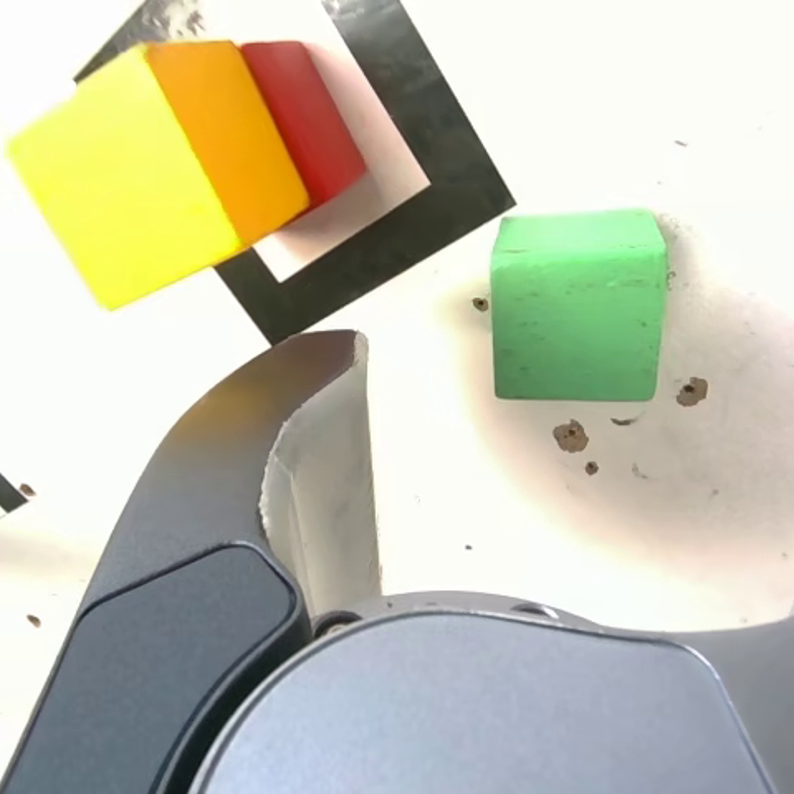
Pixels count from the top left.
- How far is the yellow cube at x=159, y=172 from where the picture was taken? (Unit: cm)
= 12.3
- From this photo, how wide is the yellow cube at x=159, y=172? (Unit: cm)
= 5.5
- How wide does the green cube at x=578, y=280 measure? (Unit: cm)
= 4.0
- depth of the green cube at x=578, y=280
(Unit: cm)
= 15.3
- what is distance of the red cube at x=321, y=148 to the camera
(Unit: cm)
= 16.5
